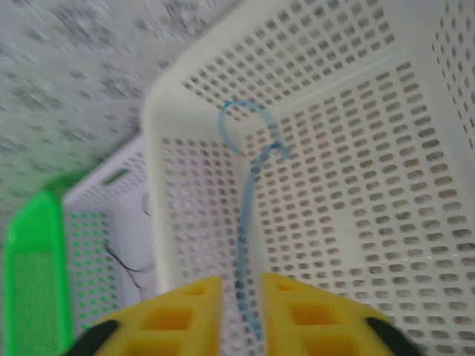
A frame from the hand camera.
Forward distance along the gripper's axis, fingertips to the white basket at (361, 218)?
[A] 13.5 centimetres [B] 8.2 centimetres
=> [A] 13.5 centimetres
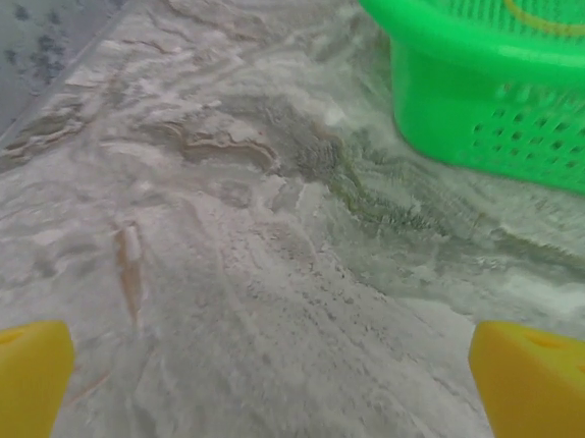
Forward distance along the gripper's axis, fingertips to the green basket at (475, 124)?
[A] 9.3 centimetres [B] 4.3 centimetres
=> [A] 9.3 centimetres
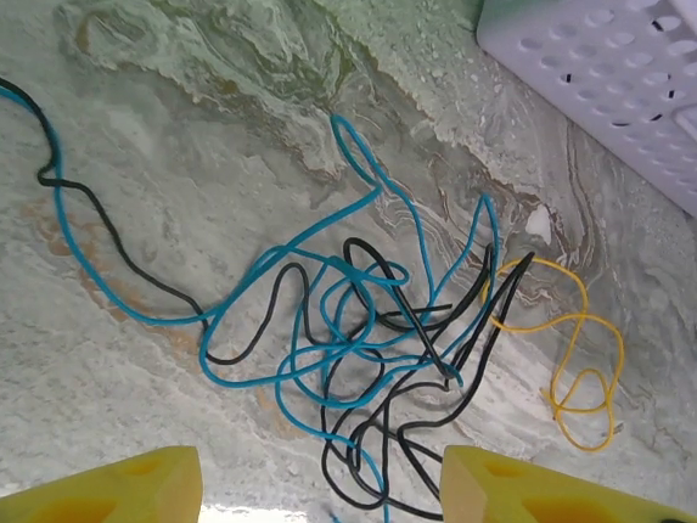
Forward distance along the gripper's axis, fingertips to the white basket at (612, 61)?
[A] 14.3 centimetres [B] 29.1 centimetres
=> [A] 14.3 centimetres
